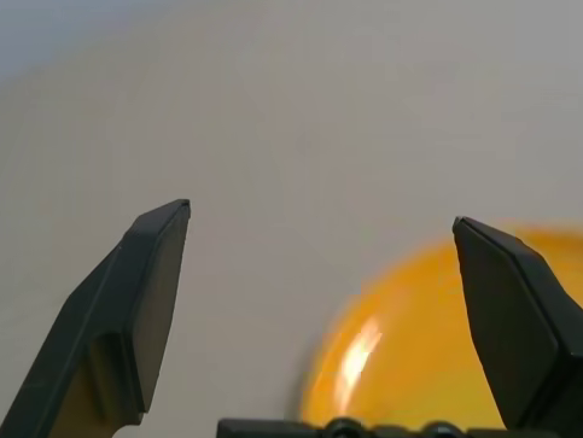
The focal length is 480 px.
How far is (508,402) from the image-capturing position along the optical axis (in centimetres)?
9.6

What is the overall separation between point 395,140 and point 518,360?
0.280m

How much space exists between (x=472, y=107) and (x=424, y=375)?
0.668 ft

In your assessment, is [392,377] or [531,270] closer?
[531,270]

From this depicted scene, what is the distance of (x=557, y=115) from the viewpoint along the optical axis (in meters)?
0.325

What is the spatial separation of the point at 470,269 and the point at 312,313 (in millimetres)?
185

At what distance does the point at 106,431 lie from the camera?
8.6 cm

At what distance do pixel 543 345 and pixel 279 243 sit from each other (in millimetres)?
257

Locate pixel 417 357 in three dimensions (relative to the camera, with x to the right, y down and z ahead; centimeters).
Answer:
(6.5, 7.2, 25.1)

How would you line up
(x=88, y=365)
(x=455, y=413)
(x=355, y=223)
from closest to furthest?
(x=88, y=365) < (x=455, y=413) < (x=355, y=223)

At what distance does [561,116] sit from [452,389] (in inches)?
7.99

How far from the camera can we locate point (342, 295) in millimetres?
296

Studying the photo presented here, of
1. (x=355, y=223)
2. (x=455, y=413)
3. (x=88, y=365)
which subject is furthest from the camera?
(x=355, y=223)

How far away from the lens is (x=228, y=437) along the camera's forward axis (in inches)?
2.40

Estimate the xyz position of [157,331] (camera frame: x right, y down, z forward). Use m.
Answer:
(-0.028, 0.023, 0.099)

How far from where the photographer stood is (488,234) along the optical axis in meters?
0.111

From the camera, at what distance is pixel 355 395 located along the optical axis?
0.819 ft

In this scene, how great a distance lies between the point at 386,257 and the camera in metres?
0.301

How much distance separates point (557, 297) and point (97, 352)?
82 mm

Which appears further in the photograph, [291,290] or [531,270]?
[291,290]

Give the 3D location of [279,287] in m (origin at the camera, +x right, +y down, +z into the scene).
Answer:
(-0.008, 0.044, 0.312)

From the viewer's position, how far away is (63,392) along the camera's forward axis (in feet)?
0.226

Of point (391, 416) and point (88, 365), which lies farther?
point (391, 416)
